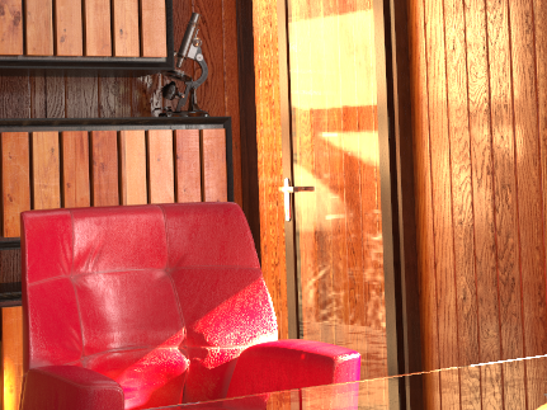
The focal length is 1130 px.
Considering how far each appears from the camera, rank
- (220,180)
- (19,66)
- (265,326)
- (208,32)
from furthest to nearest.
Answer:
(208,32), (220,180), (19,66), (265,326)

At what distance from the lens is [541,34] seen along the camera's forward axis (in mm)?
3735

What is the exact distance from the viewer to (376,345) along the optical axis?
4547 mm

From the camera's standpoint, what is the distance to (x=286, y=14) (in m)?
4.86

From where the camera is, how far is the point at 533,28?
3.76 m

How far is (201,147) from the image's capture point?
362 centimetres

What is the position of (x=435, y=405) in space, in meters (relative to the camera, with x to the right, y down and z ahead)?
(0.27, 0.33, 1.91)

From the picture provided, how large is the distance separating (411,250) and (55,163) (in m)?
1.60

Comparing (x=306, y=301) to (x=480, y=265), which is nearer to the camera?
(x=480, y=265)

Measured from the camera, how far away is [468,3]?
4.04m

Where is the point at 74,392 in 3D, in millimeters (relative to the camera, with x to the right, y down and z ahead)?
(-364, 341, 2072)

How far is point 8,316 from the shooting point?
3.30 m

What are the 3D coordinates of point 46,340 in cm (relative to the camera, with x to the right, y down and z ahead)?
(-48, 29, 239)

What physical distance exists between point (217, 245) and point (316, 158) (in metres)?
2.11

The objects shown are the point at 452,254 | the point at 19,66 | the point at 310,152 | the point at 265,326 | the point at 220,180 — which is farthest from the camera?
the point at 310,152

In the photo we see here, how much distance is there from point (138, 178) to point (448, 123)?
1.29 metres

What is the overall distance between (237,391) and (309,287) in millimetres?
2244

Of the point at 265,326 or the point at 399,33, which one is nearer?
the point at 265,326

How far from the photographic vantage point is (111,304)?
2660mm

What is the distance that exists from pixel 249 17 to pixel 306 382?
1.97m

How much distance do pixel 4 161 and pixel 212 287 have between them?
94cm

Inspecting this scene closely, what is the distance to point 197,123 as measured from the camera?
3.62 meters

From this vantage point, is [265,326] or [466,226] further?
[466,226]
